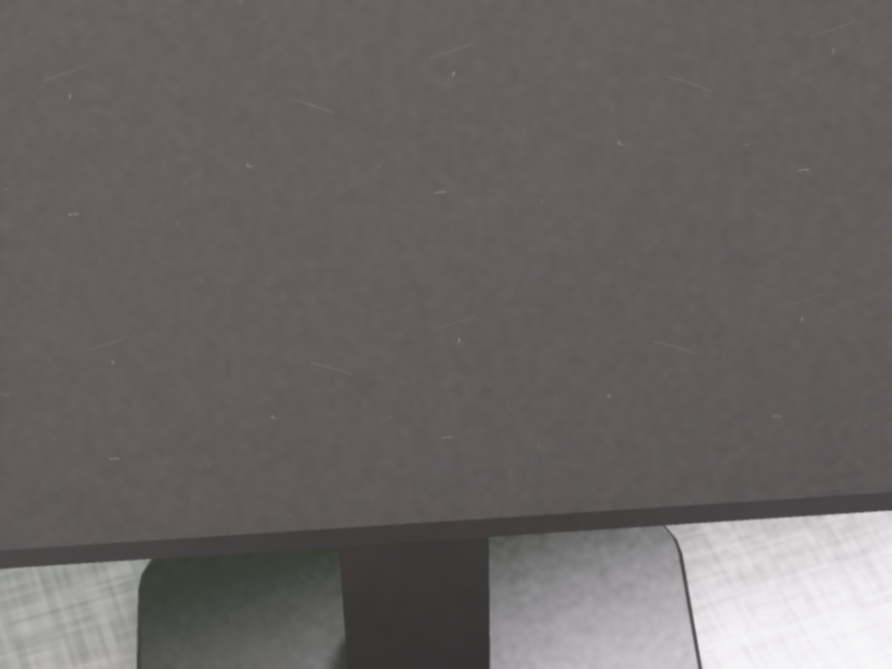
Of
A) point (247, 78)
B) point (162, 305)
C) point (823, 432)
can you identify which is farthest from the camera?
point (823, 432)

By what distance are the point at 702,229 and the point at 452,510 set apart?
0.15 m

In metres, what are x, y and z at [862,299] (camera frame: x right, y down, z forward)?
(0.138, -0.012, 0.838)

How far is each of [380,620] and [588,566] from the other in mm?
105

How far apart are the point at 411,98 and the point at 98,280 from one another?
0.400 feet

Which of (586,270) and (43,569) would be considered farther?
(43,569)

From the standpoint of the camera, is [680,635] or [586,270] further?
[680,635]

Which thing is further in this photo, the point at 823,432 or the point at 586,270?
the point at 823,432

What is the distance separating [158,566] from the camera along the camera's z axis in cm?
102.6

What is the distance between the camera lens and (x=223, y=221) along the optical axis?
793 mm

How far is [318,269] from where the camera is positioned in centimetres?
81.1

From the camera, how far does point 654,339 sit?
845 mm

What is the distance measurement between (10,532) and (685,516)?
0.24 metres

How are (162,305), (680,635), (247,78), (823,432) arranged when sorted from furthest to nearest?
(680,635)
(823,432)
(162,305)
(247,78)

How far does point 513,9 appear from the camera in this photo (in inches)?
29.19

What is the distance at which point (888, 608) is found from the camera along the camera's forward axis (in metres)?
1.02

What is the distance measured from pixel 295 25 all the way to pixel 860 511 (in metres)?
0.30

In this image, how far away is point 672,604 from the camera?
100.7 cm

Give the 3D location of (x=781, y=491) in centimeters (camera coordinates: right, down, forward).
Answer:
(12.0, 5.6, 90.5)

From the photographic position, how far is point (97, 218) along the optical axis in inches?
31.05

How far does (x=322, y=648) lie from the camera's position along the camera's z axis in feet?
3.27

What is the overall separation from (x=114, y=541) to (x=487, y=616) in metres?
0.15

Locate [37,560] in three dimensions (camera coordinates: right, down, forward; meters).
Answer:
(-0.145, 0.081, 0.905)
